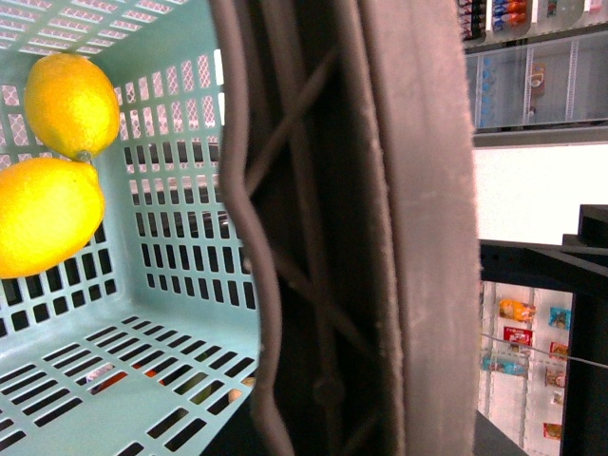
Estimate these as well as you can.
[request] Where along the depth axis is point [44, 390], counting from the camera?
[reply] 23.2 cm
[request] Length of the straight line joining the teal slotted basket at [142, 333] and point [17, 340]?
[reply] 8.4 cm
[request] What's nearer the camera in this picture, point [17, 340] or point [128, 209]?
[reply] Point [17, 340]
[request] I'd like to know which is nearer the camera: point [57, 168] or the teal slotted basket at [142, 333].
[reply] Point [57, 168]
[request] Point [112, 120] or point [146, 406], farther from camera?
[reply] Point [112, 120]
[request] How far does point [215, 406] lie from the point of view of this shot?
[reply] 21.4 cm
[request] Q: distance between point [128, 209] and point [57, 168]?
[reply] 9.5 cm
